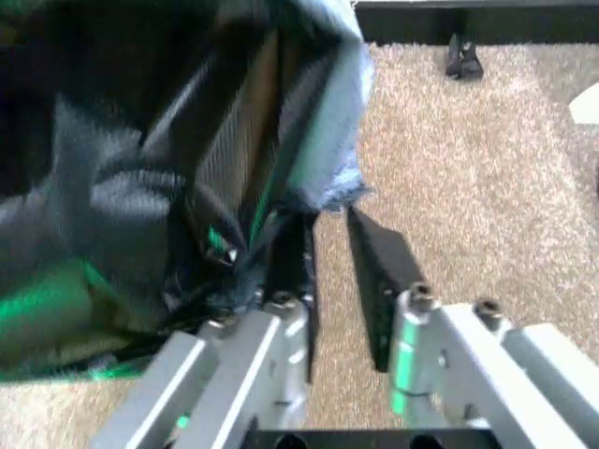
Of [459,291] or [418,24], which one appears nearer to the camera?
[459,291]

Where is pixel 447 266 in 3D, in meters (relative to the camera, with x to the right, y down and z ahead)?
(0.172, 0.034, 0.342)

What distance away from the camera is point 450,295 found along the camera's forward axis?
0.330 meters

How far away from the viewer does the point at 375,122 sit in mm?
411

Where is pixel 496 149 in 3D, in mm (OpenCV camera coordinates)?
(263, -75, 394)

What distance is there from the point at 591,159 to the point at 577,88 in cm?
9.2

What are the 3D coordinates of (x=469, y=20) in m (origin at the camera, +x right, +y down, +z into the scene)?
(0.249, -0.220, 0.431)

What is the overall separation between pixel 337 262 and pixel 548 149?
1.003 ft

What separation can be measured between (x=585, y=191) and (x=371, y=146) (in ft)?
0.863

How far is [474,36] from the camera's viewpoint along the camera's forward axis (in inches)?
17.55

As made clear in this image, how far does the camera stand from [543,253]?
0.344 metres

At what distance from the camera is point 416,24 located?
0.436 meters

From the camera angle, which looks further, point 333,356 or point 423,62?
point 423,62

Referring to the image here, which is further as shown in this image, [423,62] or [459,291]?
[423,62]

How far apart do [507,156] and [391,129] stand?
0.490 feet

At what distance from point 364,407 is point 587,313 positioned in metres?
0.252

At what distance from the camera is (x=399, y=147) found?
0.397 m

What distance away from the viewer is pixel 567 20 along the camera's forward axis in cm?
43.3

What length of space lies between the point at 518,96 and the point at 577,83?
8.8 centimetres

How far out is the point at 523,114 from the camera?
1.349 ft

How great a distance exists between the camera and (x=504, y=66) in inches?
17.31
